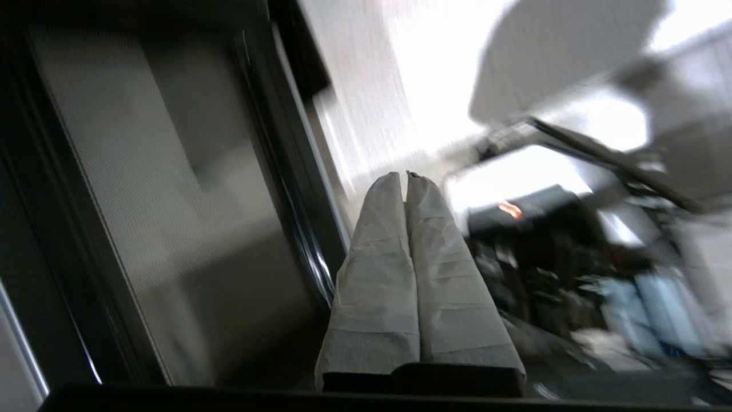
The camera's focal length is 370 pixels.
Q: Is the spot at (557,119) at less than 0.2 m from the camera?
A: no
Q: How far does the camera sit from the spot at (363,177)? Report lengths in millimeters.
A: ~394 mm
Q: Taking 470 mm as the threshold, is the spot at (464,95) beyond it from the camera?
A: no
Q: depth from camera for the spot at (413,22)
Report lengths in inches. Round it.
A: ~12 in
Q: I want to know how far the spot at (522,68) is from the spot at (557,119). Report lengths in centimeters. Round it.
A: ~5 cm
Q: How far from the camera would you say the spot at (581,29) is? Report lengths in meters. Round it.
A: ~0.24 m
